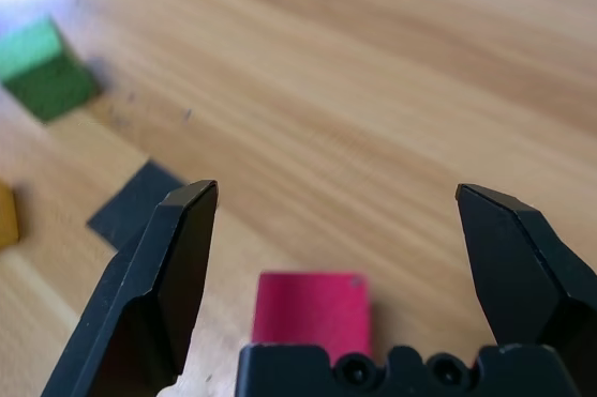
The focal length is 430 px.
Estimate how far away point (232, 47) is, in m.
0.280
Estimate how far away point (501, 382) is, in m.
0.058
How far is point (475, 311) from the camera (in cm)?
17.3
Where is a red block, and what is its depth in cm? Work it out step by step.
Position in the image: (314, 311)
Opposite edges: (254, 318), (371, 318)
Apparent span = 371 - 254 = 117 px
True span ~ 4.0 cm
Distance = focal length * true span / apparent span = 430 * 4.0 / 117 = 14.7 cm
